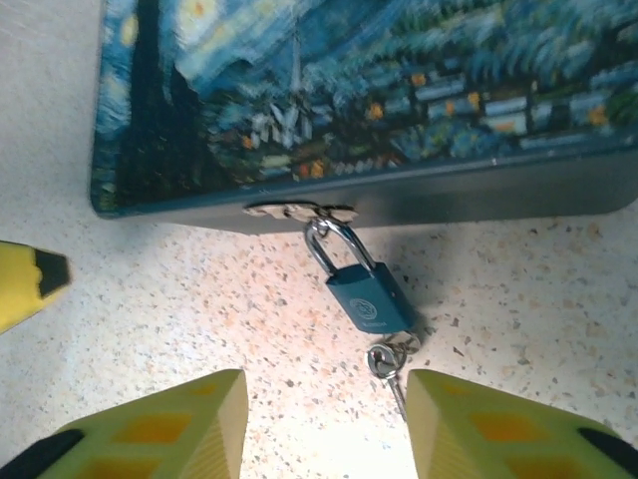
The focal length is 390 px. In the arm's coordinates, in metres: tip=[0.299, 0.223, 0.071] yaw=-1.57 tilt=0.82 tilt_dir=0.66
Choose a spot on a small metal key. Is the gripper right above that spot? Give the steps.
Small metal key: pixel (386, 358)
Where the gripper would land: (418, 358)
Gap right in the picture ≈ -0.013 m
Gap up in the picture ≈ -0.001 m
Picture right, in the arm's axes = (cos(yaw), sin(yaw)) = (cos(-1.57), sin(-1.57)) = (0.001, -1.000)
Picture up, in the arm's axes = (-sin(yaw), cos(yaw)) = (1.000, 0.001)
Move = gap right × picture right + gap up × picture up = -0.013 × (0.001, -1.000) + (-0.001) × (1.000, 0.001) = (-0.001, 0.013) m
Goal = tip + move = (0.299, 0.223) + (-0.001, 0.013) = (0.298, 0.236) m
Length of the move = √((-0.001)² + 0.013²) = 0.013 m
Lined up (within 0.02 m)? 0.013 < 0.02, so yes
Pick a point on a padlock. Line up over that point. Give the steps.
Padlock: pixel (366, 289)
Where the gripper would land: (418, 358)
Gap right in the picture ≈ -0.006 m
Gap up in the picture ≈ 0.025 m
Picture right, in the arm's axes = (cos(yaw), sin(yaw)) = (cos(-1.57), sin(-1.57)) = (0.001, -1.000)
Picture up, in the arm's axes = (-sin(yaw), cos(yaw)) = (1.000, 0.001)
Move = gap right × picture right + gap up × picture up = -0.006 × (0.001, -1.000) + 0.025 × (1.000, 0.001) = (0.025, 0.006) m
Goal = tip + move = (0.299, 0.223) + (0.025, 0.006) = (0.324, 0.229) m
Length of the move = √(0.025² + 0.006²) = 0.026 m
Lined up before moving (within 0.02 m)? 0.026 ≥ 0.02, so no
